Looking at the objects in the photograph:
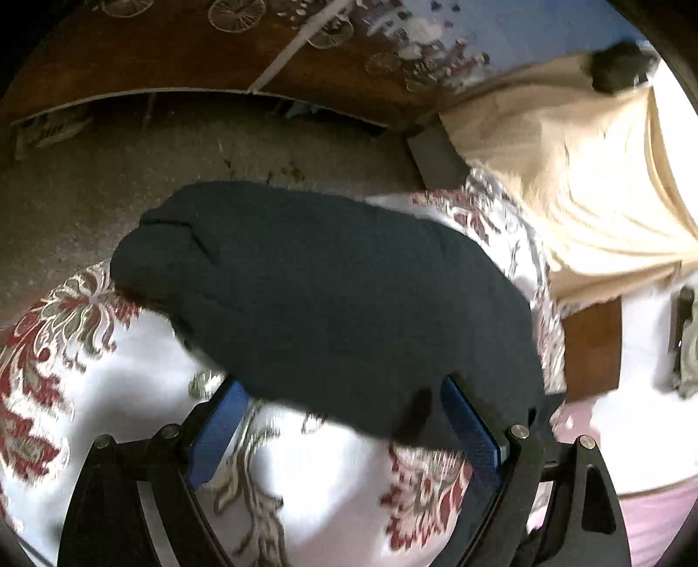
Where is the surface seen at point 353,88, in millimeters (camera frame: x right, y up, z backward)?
(19, 544, -519)

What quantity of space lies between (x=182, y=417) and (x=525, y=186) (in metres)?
1.133

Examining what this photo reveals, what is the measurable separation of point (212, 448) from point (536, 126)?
1.213 m

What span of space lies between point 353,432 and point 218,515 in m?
0.069

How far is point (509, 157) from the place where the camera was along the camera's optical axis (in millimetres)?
774

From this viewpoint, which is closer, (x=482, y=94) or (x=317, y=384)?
(x=317, y=384)

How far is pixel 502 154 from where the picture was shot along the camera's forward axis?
78.7 centimetres

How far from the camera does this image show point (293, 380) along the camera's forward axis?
10.2cm

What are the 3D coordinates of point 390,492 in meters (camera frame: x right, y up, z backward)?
(0.022, -0.094, -0.109)

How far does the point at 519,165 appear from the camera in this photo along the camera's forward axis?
0.763 m

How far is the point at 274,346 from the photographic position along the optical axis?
101 mm

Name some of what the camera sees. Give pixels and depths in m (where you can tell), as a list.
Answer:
- cover [131,371]: 0.075 m
- floor [131,175]
- jacket [323,297]

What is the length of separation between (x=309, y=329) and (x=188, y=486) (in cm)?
7.7

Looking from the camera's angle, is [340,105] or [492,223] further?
[340,105]

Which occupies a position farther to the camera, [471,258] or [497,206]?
[497,206]

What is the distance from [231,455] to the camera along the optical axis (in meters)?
0.081

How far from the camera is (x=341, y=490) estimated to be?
0.093 metres

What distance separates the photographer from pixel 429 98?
0.642 m
